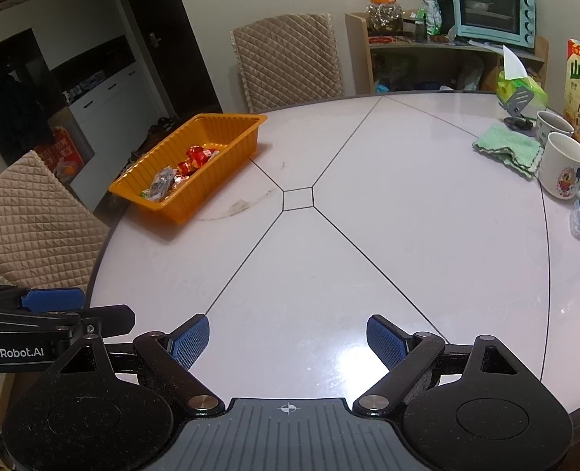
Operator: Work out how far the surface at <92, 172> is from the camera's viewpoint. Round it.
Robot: I'd say 190 cm.
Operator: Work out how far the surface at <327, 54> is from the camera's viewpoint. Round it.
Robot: I'd say 105 cm.
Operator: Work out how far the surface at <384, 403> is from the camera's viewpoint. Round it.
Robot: I'd say 5 cm.
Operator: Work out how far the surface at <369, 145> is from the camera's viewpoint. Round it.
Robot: I'd say 50 cm.
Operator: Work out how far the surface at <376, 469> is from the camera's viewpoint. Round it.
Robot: I'd say 4 cm.
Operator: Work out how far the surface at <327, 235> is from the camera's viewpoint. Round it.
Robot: I'd say 37 cm.
